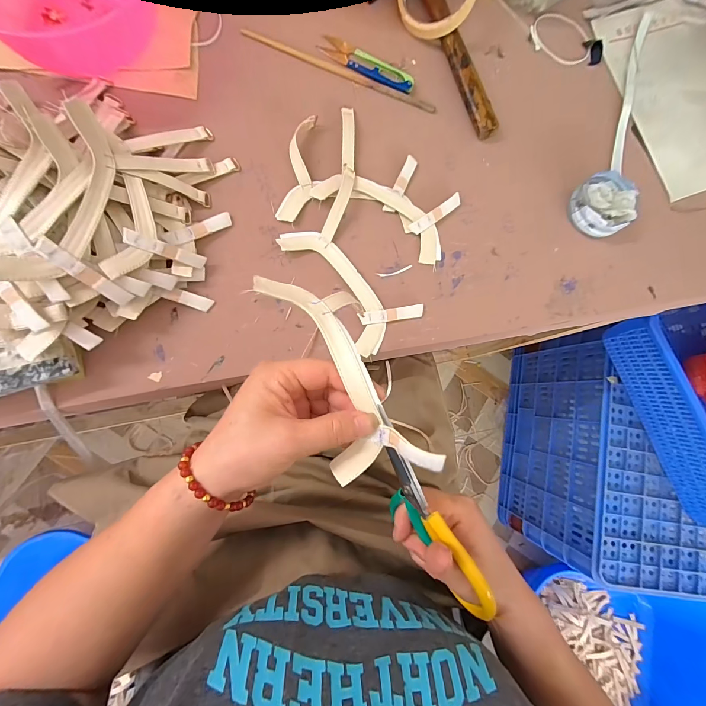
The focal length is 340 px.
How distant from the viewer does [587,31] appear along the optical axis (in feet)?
1.469

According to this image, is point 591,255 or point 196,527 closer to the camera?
point 196,527

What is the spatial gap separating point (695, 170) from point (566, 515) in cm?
73.8

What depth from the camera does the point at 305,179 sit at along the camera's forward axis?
373 mm

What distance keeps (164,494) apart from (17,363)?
20.1 centimetres

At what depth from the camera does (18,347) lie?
11.15 inches

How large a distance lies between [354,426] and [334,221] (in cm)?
24.1

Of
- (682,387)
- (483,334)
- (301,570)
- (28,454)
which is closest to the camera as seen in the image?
(301,570)

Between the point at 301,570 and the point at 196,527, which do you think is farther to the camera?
the point at 301,570

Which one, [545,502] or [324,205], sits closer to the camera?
[324,205]

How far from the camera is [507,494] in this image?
1042 mm

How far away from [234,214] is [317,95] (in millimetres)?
170

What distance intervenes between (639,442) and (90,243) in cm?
102.7

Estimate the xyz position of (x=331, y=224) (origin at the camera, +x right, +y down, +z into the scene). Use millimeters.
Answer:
(-24, -139, 369)

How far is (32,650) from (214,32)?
0.572 m

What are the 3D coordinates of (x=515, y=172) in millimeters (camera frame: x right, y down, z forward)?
(199, -221, 416)

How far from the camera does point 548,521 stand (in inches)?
34.19

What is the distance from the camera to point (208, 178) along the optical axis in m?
0.359

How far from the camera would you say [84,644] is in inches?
8.41

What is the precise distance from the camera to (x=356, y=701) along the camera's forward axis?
0.191 metres

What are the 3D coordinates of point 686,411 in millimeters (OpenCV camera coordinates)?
(614, 109, 626)

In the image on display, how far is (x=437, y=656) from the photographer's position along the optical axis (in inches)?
8.75

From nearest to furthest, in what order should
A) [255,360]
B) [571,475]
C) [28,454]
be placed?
[255,360]
[571,475]
[28,454]
